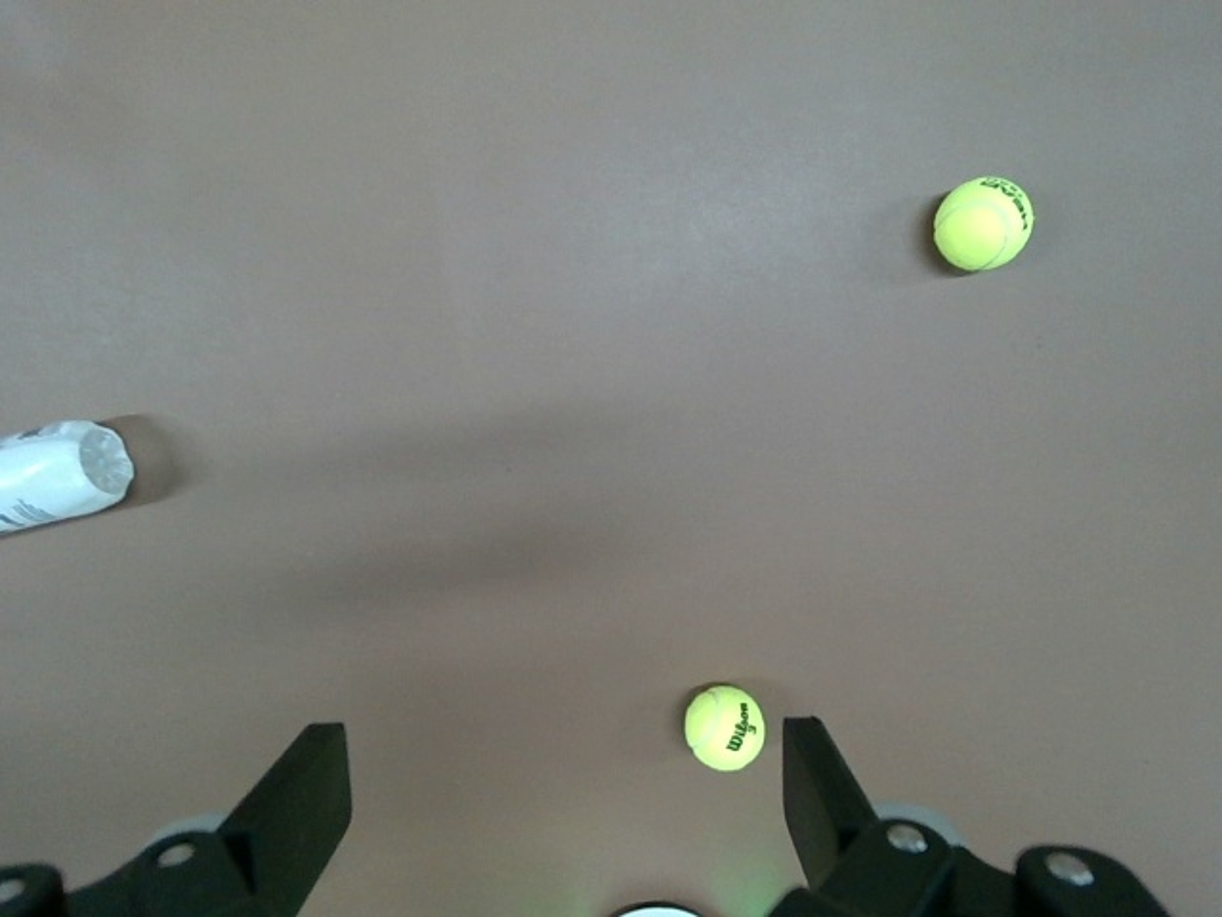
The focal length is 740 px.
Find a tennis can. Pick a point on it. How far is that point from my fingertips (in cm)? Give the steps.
Where the fingertips would meet: at (567, 730), depth ≈ 16.4 cm
Tennis can: at (58, 480), depth ≈ 55.5 cm
Ahead = object depth - fingertip depth = 55.5 - 16.4 = 39.1 cm
Right of the fingertips ≈ -41.2 cm
Down from the fingertips ≈ -4.5 cm
Total distance = sqrt(ahead^2 + right^2 + down^2) = sqrt(39.1^2 + (-41.2)^2 + (-4.5)^2) = 57.0 cm
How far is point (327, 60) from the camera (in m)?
0.550
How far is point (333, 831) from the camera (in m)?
0.145
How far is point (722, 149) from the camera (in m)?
0.563
